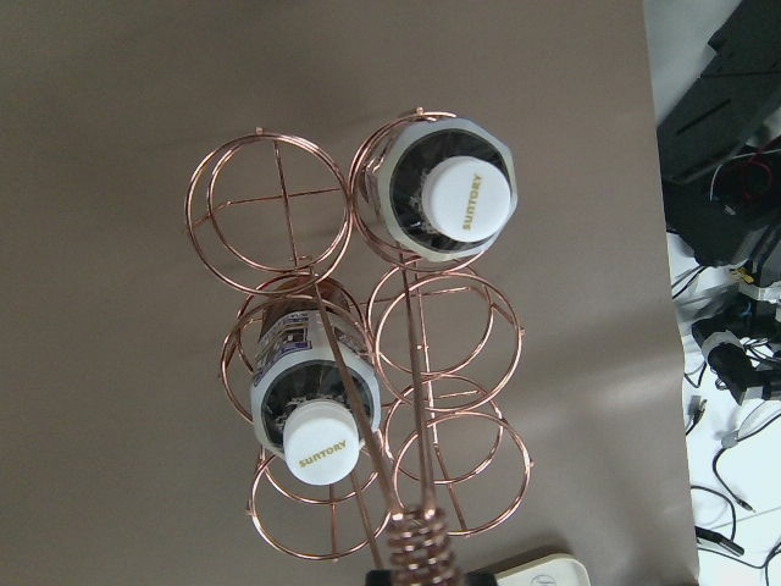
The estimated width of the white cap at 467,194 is 36 mm.
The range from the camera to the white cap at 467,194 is 233 mm.
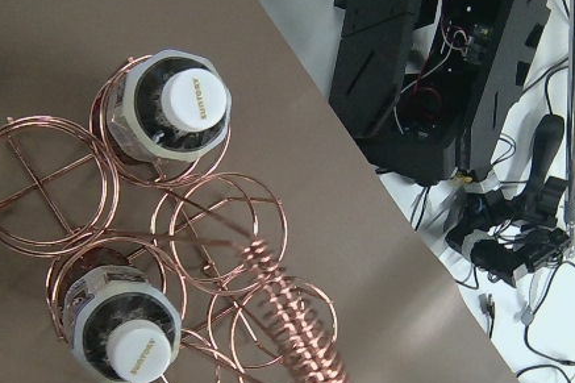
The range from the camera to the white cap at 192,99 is 357 mm.
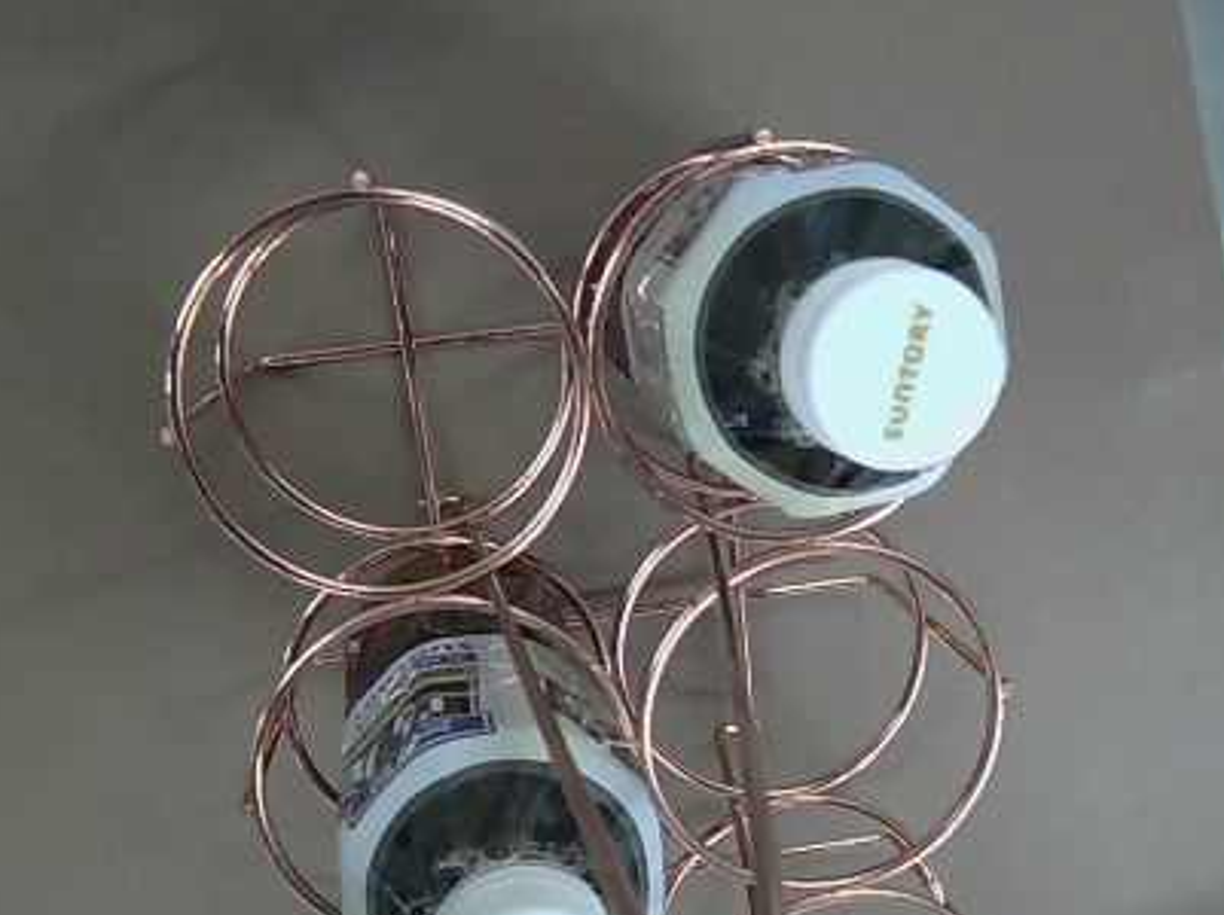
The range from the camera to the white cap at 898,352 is 236 mm.
